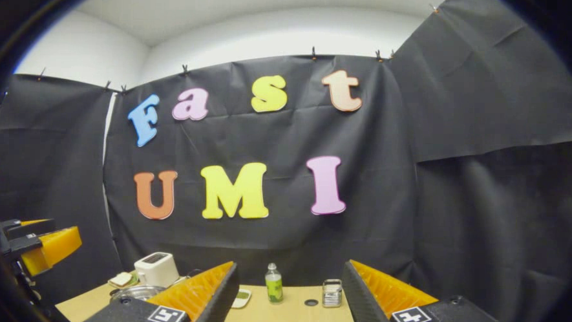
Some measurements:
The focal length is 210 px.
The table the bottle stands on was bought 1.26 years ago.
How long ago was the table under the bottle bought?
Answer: It was bought 1.26 years ago.
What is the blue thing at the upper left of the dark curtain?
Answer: It is a blue letter F.
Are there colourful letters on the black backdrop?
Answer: Yes, there are.
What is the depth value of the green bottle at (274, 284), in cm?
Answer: 62.9 cm.
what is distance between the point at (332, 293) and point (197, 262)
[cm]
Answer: 71.9 cm.
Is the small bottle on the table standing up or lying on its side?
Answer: The bottle is standing upright.
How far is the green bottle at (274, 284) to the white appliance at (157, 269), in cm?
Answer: 53.3 cm.
